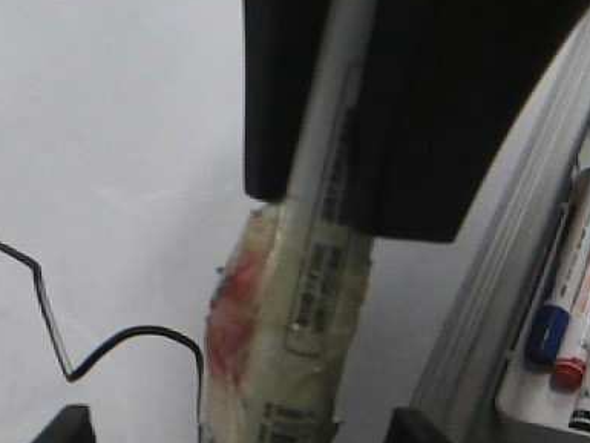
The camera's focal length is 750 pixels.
**Question:** How far do you reckon the spot at pixel (406, 420) is from the spot at pixel (425, 262)? Use centimeters.
**Answer:** 15.5 centimetres

**Question:** I'd like to know which is nearer the camera: the spot at pixel (311, 232) or the spot at pixel (109, 118).
**Answer:** the spot at pixel (311, 232)

**Question:** The spot at pixel (425, 262) or the spot at pixel (406, 420), which one's closer?
**Answer:** the spot at pixel (406, 420)

**Question:** Is the spot at pixel (518, 253) nearer the camera than the spot at pixel (322, 54), or is it the reverse?
**Answer:** the spot at pixel (322, 54)

**Question:** Checking: how far is the spot at pixel (164, 246) from my camera right now? Use centimeters.
**Answer:** 22.2 centimetres

**Question:** Give an estimate of the distance between the spot at pixel (322, 54) and the spot at pixel (518, 253). Use centimeters.
**Answer:** 18.4 centimetres

**Question:** I'd like to know the distance between the spot at pixel (164, 246) and the spot at pixel (109, 118). Use centimeters.
**Answer:** 4.6 centimetres

